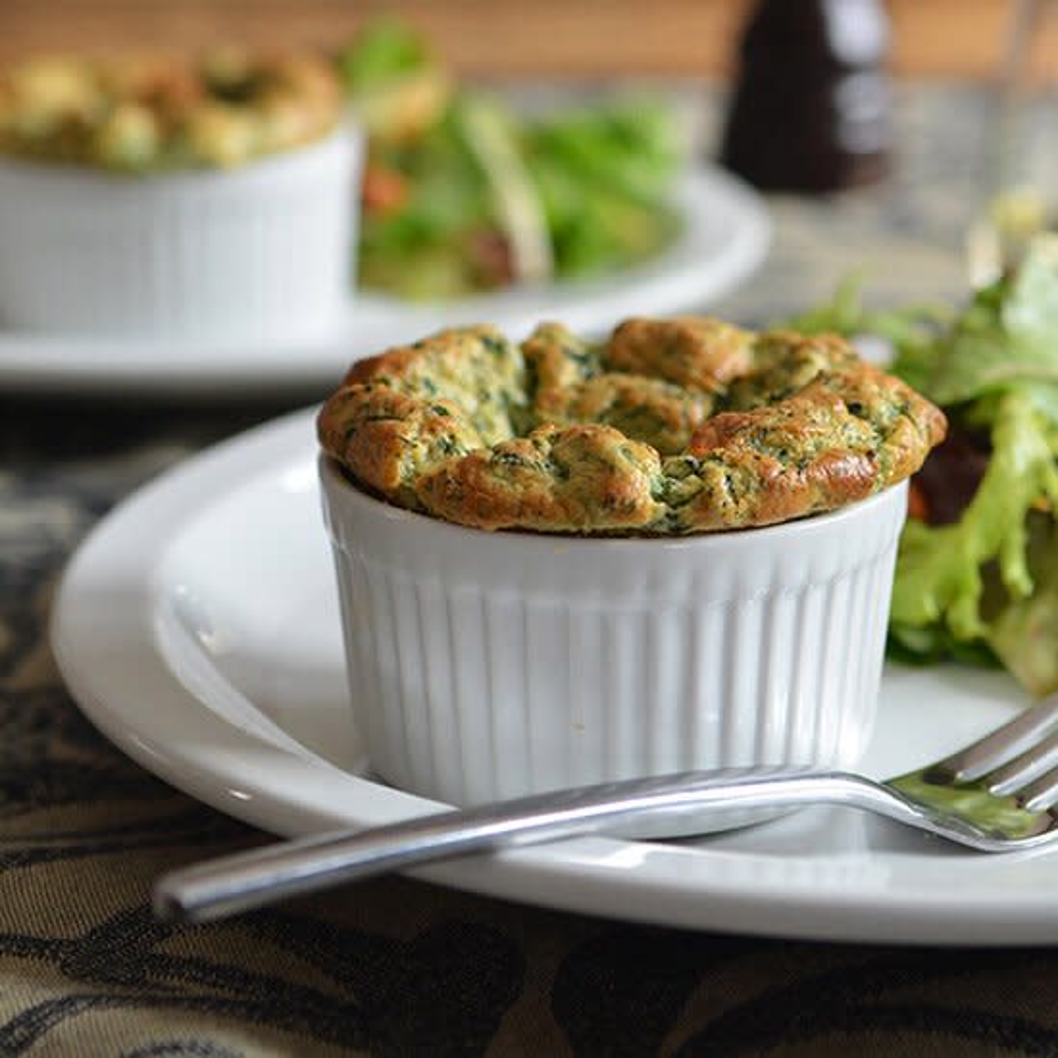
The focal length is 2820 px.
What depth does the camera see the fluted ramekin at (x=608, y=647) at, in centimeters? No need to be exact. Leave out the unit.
44
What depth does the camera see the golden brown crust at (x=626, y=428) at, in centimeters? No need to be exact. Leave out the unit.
47
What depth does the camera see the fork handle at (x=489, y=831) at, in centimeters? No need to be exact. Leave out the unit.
40
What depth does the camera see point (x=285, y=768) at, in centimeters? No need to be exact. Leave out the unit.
43
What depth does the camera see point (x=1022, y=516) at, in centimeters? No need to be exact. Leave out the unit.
53
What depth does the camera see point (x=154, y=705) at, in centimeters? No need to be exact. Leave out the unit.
46
